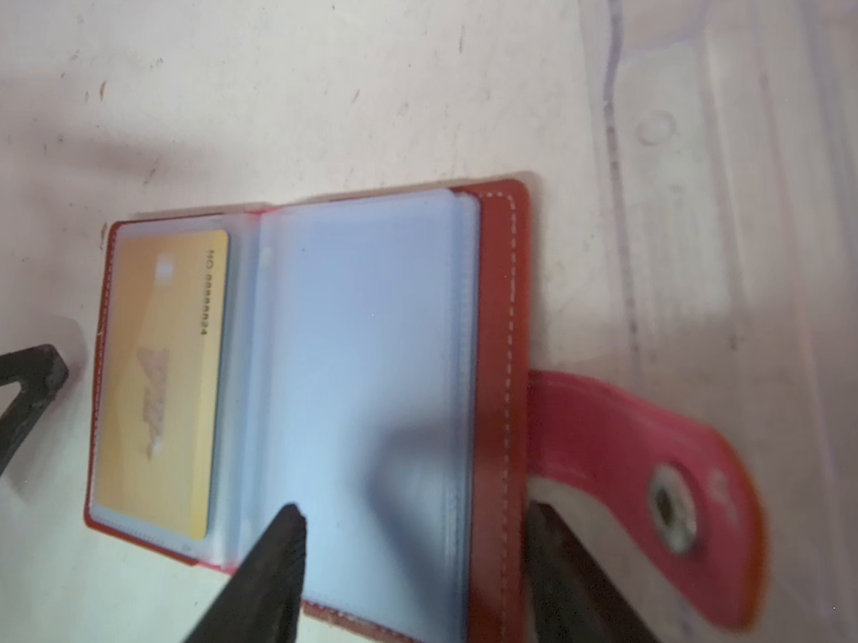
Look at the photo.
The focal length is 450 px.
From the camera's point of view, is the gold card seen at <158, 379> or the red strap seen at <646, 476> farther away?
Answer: The gold card
